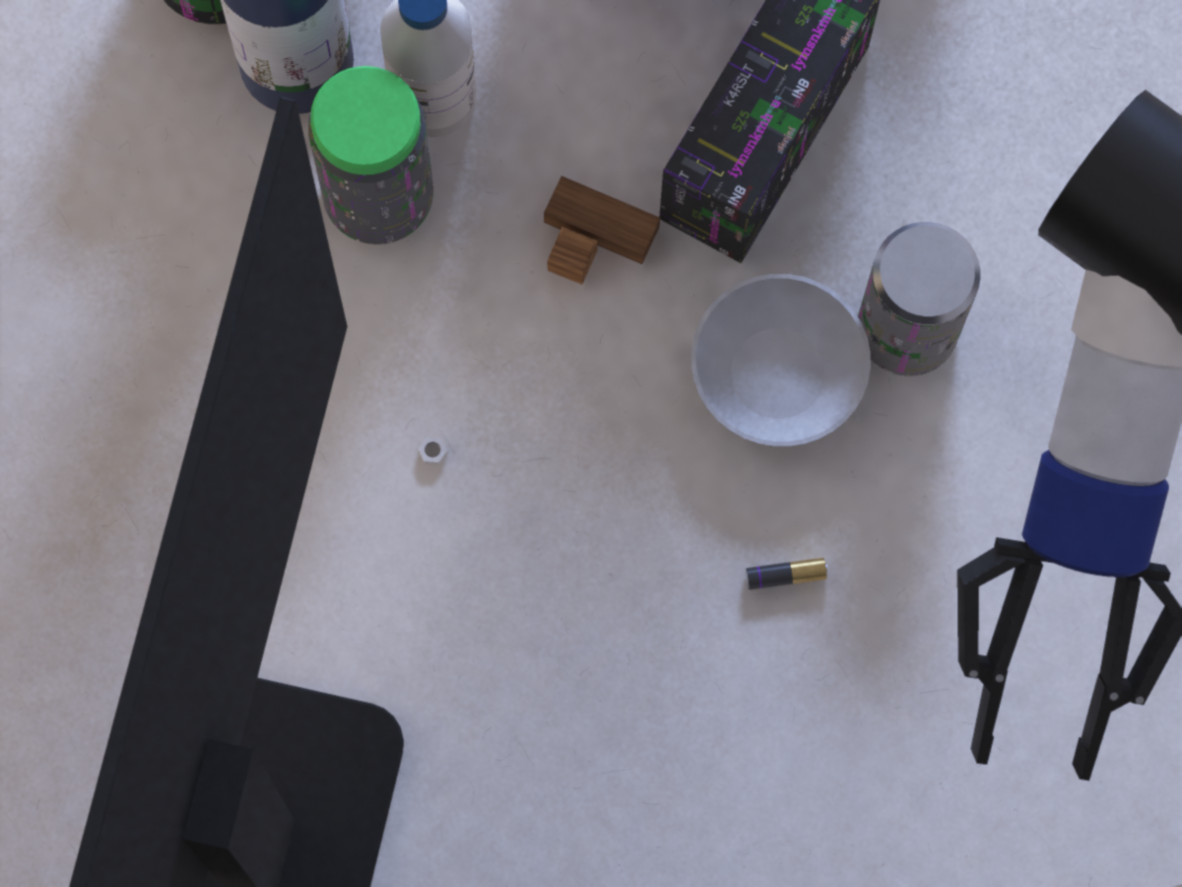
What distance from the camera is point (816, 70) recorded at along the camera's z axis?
6.669ft

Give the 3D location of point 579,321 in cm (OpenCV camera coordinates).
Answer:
(-0.7, -7.9, 208.9)

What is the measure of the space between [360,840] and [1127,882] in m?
0.475

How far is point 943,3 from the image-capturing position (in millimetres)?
2148

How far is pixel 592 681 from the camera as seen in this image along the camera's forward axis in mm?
2029

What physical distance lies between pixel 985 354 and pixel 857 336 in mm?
91

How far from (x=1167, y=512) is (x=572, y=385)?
388 mm

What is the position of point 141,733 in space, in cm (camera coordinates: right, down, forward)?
(-21.3, 13.7, 153.0)

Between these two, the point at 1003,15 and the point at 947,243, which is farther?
the point at 1003,15

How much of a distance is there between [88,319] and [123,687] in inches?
24.80

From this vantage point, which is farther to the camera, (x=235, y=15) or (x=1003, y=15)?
(x=1003, y=15)

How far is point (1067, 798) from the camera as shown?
201.2 centimetres

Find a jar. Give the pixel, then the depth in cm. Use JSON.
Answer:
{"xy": [371, 155], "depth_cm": 196.4}

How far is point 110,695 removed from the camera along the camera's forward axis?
79.72 inches

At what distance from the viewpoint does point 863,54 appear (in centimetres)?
213.0

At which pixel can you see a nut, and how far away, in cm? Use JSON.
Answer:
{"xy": [432, 443], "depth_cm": 206.3}

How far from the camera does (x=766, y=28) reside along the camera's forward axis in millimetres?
2040

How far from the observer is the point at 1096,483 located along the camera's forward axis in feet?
5.690
